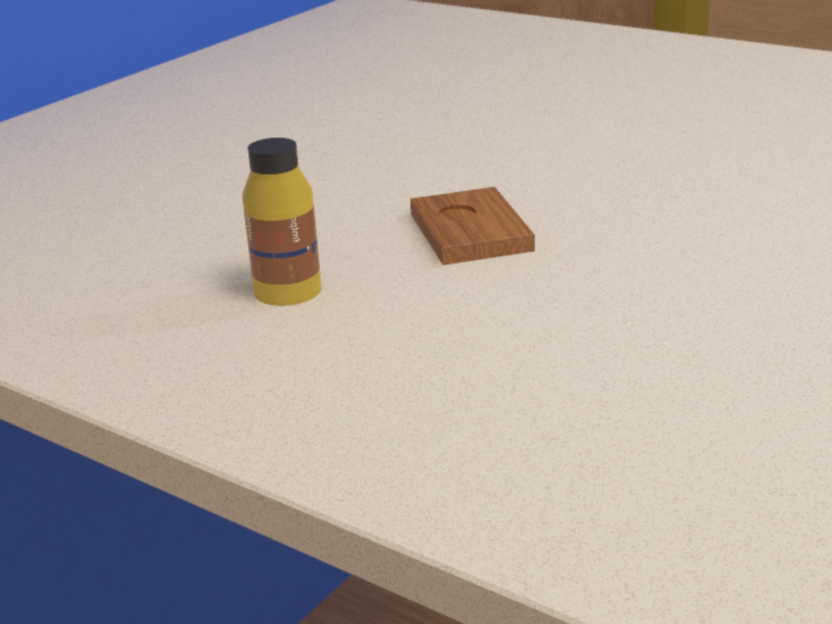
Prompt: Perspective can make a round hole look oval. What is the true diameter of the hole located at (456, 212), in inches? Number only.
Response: 1.1

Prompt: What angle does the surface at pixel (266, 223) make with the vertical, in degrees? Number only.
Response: 1

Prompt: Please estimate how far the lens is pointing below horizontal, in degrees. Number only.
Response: 28

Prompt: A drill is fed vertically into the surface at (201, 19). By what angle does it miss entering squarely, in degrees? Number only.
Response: 90

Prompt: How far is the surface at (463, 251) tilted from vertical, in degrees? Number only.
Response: 1

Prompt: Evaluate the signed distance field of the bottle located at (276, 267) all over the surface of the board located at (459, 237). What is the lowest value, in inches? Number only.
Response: 3.2

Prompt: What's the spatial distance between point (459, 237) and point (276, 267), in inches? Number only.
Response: 5.2

